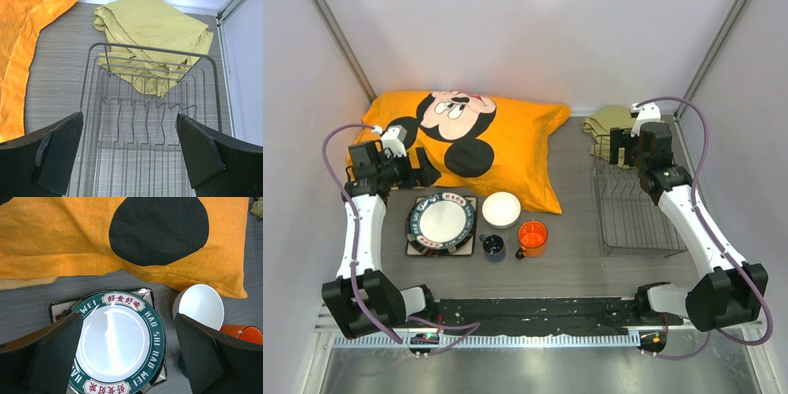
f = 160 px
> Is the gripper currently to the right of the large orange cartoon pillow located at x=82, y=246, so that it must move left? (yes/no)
yes
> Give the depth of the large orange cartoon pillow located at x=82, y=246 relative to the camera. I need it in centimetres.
26.0 cm
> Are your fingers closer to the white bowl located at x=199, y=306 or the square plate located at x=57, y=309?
the square plate
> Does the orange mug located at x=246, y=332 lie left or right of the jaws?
right
